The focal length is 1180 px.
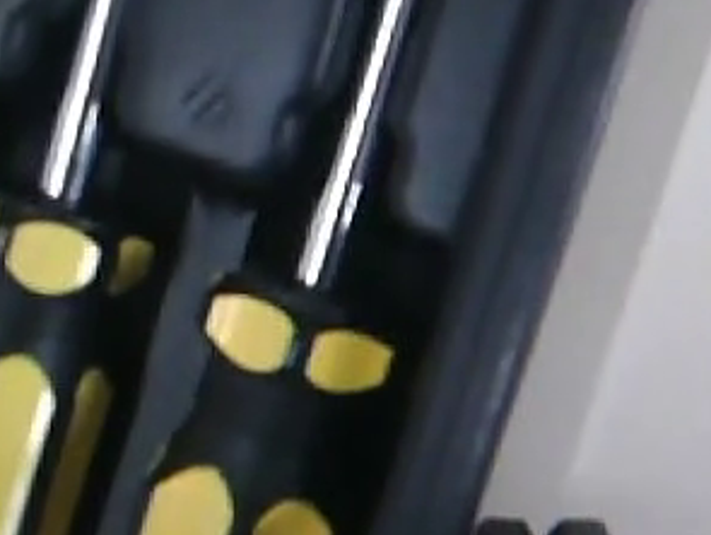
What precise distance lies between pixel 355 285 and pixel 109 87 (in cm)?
3.0

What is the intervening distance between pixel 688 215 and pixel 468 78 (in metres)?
0.03

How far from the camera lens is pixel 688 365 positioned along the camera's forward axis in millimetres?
119

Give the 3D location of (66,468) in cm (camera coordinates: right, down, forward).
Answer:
(-2.7, 1.9, 11.5)

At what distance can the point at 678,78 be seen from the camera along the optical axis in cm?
11.8

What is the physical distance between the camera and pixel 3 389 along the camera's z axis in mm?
112

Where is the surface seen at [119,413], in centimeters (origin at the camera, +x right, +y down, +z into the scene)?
(-2.3, 1.4, 11.8)

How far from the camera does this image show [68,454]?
114 millimetres

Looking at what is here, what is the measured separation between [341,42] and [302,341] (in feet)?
0.09

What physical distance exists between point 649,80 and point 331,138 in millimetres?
34

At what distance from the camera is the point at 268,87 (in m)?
0.11

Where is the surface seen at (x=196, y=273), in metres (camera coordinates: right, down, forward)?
(-0.015, 0.001, 0.116)

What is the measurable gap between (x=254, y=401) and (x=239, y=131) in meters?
0.03

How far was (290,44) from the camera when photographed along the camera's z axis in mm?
112

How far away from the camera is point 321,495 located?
10.7 cm

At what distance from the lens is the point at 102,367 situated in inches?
4.56

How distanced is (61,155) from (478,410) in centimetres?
4.7

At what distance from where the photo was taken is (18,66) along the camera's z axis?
4.70 inches
